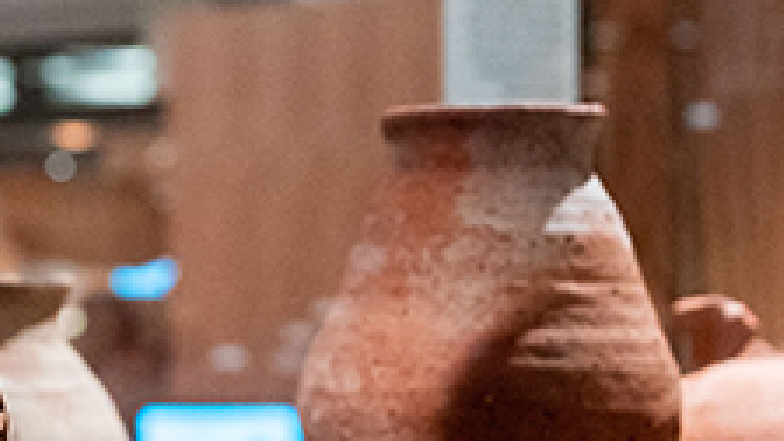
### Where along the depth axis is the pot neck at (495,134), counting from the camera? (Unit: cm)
approximately 89.2 centimetres

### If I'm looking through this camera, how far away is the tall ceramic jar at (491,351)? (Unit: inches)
approximately 34.5 inches

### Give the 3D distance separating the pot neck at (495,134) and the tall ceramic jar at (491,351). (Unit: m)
approximately 0.074 metres

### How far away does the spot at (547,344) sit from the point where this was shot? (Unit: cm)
approximately 87.3 centimetres

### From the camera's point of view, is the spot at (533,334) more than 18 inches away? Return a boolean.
true

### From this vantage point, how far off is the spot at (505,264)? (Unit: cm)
approximately 88.1 centimetres

